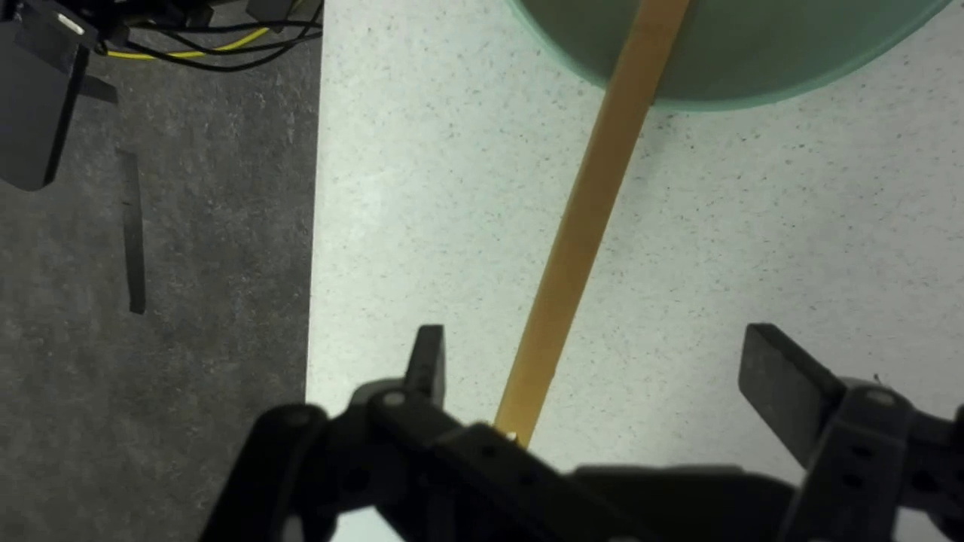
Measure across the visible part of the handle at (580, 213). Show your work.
Physical size ~ 1.5 cm
Edges: (565, 208), (607, 223)
Size in pixels = sqrt((607 - 565)**2 + (223 - 208)**2) = 45 px
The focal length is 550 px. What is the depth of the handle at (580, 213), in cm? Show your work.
Distance from the camera = focal length * physical size / size in pixels = 550 * 1.5 / 45 = 18.3 cm
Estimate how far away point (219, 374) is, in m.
1.72
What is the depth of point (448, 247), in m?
0.34
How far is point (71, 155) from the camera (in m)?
1.32
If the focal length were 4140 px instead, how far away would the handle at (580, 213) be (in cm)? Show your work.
Distance from the camera = focal length * physical size / size in pixels = 4140 * 1.5 / 45 = 138.0 cm
